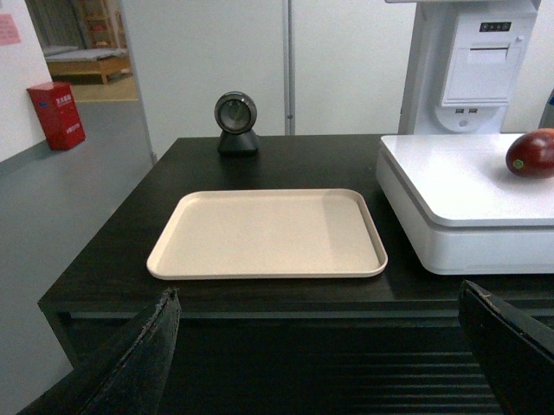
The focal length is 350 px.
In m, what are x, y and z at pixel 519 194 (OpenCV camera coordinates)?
(0.280, -0.026, 0.411)

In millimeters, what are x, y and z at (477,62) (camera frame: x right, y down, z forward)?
(323, -257, 578)

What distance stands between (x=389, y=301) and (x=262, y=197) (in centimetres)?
29.1

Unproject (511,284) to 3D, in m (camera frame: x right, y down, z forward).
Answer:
(0.262, 0.079, 0.400)

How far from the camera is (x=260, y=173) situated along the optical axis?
694 millimetres

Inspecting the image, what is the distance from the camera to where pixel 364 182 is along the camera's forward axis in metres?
0.64

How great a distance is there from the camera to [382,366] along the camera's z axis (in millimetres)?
429

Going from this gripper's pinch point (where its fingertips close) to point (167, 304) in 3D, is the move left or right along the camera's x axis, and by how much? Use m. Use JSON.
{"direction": "left", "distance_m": 0.039}

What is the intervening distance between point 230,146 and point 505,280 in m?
0.57

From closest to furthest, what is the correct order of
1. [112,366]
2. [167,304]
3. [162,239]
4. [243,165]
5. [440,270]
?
1. [112,366]
2. [167,304]
3. [440,270]
4. [162,239]
5. [243,165]

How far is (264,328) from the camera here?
404 millimetres

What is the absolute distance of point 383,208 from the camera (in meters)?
0.56

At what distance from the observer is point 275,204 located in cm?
57.9

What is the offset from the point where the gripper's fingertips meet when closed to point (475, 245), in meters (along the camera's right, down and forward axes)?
(0.199, 0.009, 0.277)

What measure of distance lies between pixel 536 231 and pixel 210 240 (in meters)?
0.40

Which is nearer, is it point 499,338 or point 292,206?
point 499,338

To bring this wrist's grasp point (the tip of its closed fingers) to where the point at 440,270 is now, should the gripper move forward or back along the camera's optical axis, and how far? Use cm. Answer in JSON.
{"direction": "forward", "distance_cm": 29.1}

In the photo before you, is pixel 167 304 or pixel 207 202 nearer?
pixel 167 304

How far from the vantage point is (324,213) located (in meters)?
0.55

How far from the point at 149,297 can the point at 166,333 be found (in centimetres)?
34.2

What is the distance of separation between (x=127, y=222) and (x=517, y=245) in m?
0.53

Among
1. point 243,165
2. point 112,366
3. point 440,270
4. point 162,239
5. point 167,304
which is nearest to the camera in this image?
point 112,366

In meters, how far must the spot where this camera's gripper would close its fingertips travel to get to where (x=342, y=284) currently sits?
0.32

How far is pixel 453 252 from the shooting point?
0.38m

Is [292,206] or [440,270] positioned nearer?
[440,270]

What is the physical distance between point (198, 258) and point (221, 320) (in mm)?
95

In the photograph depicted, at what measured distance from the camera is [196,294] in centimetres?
40.8
